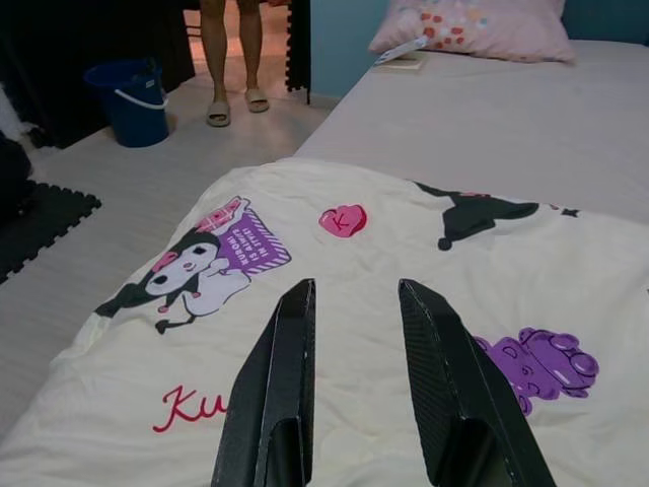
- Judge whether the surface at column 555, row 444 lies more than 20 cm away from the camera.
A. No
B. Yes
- B
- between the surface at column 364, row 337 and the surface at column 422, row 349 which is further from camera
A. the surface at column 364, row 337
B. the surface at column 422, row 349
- A
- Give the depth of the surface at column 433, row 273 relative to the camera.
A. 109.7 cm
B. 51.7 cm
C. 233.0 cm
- B
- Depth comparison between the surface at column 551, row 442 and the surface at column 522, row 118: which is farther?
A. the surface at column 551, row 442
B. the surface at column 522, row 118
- B
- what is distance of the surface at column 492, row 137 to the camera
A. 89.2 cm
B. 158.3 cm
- A
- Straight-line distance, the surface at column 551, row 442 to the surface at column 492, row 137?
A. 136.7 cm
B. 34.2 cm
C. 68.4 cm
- C
